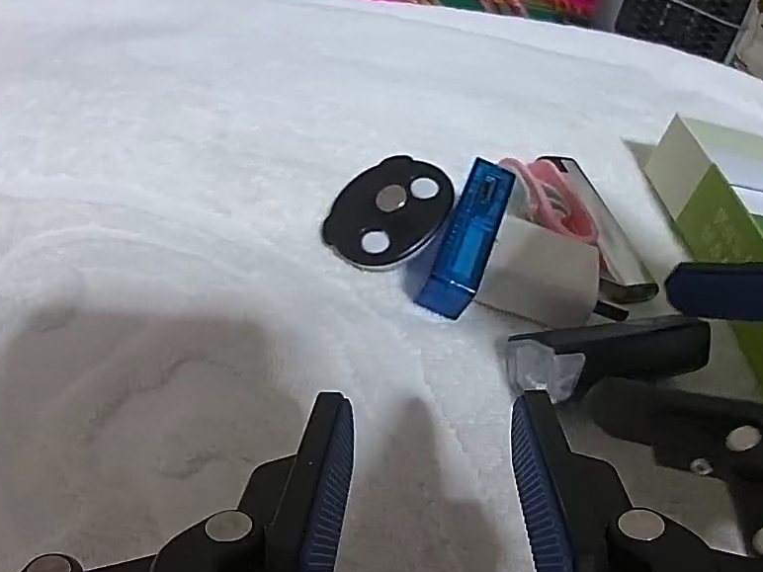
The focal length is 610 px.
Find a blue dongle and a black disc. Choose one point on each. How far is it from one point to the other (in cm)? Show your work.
Blue dongle: at (464, 237), depth ≈ 19.3 cm
Black disc: at (384, 225), depth ≈ 20.2 cm
Offset across the image ≈ 2.6 cm
Depth offset = 20.2 - 19.3 = 0.9 cm
Distance = sqrt(offset across the image^2 + depth offset^2) = sqrt(2.6^2 + 0.9^2) = 2.8 cm
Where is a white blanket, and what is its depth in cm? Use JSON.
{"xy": [35, 274], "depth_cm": 16.1}
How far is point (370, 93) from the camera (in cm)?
27.3
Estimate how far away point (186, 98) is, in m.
0.238
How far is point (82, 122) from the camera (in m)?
0.211
